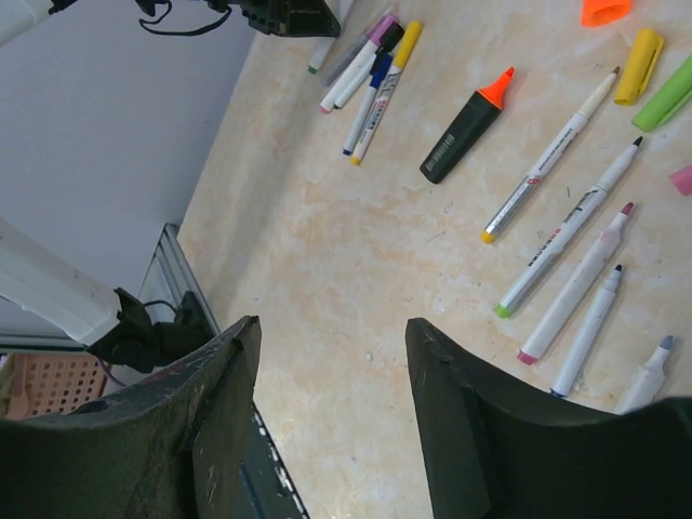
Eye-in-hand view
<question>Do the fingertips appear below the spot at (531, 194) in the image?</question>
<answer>Yes</answer>
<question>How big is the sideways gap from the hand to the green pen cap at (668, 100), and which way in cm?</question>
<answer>Right: 18.2 centimeters</answer>
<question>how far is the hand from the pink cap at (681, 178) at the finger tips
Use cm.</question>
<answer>20.6 centimeters</answer>
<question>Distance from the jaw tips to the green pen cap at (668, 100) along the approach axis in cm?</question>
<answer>13.6 centimeters</answer>
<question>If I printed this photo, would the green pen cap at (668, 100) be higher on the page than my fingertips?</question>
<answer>Yes</answer>
